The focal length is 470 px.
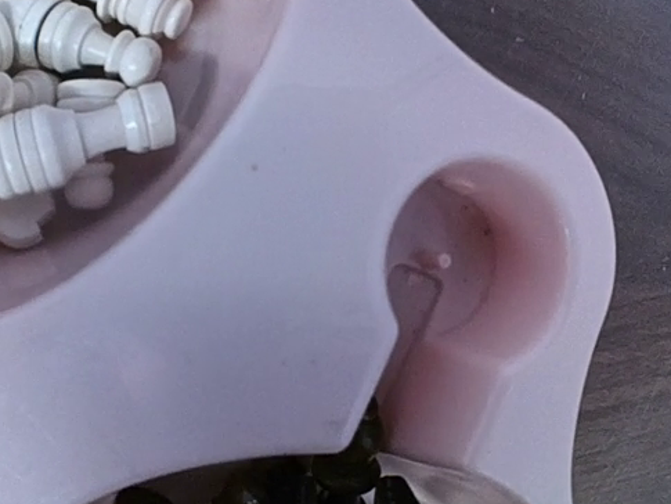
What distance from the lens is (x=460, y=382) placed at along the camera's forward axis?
76 millimetres

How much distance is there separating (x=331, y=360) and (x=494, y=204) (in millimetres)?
40

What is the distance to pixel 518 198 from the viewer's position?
0.076m

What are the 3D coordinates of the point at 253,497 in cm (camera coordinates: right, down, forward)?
(-1.4, 4.1, 7.1)

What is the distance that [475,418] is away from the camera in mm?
73

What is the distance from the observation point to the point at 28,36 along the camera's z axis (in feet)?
0.259

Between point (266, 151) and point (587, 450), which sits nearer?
point (266, 151)

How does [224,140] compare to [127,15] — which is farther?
[127,15]

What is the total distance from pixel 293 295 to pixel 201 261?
0.013 metres

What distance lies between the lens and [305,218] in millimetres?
64

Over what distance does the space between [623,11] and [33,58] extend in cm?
19.4

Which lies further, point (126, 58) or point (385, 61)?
point (126, 58)

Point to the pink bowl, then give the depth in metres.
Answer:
[235, 305], 0.062 metres

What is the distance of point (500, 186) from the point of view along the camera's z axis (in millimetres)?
76

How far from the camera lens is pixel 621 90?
0.141 metres

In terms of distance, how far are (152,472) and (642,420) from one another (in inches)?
6.89

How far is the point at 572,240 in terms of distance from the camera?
0.076 m

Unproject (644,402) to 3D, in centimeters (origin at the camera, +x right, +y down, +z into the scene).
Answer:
(11.9, 5.8, 14.8)
